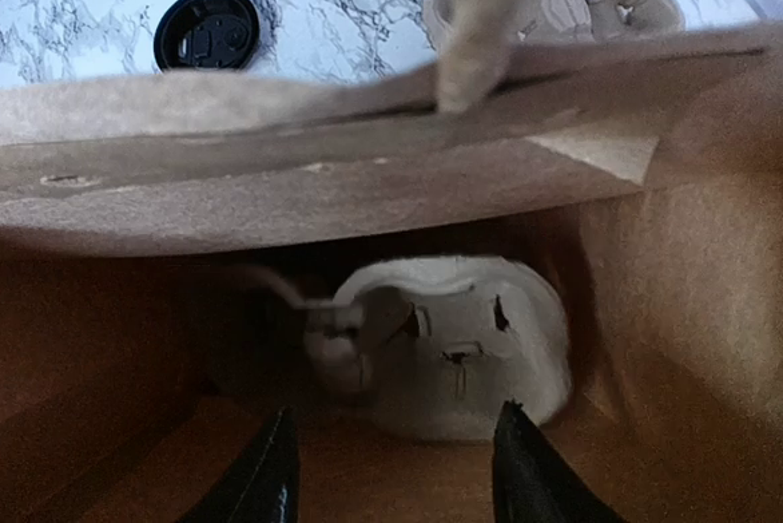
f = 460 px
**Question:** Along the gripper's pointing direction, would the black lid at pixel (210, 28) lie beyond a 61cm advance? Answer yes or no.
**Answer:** no

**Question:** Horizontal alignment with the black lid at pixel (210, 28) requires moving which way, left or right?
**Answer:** left

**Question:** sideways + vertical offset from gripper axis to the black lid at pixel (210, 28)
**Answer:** left: 15.0cm, then up: 6.2cm

